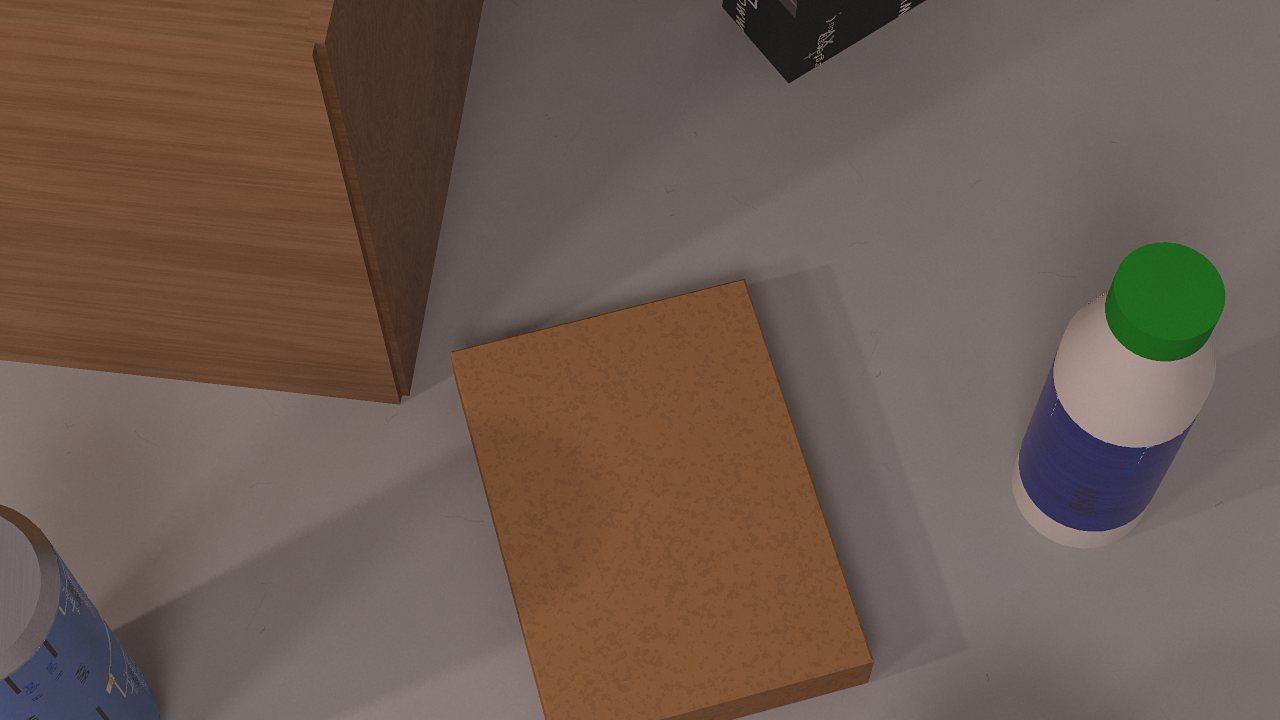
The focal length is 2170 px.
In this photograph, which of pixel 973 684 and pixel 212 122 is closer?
pixel 212 122

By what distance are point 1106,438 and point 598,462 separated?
0.161 meters

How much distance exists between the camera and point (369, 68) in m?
0.596

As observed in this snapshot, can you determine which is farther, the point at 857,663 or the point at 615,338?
the point at 615,338

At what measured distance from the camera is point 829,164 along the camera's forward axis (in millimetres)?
762

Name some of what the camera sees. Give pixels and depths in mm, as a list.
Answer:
- box (659, 515): 680 mm

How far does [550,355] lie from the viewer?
0.705 meters

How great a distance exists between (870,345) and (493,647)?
16.3 centimetres

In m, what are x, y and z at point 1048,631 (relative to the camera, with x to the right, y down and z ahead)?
(0.130, 0.086, 0.687)

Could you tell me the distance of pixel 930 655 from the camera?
26.91 inches

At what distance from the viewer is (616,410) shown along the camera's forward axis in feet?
2.283

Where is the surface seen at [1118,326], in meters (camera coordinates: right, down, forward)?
(0.130, -0.009, 0.589)

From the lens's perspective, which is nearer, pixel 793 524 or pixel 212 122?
pixel 212 122

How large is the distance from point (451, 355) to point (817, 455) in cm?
12.5

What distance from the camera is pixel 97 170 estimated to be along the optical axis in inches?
23.73

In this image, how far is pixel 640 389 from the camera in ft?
2.293

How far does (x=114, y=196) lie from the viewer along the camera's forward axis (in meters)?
0.615

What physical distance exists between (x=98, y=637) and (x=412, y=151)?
181 mm
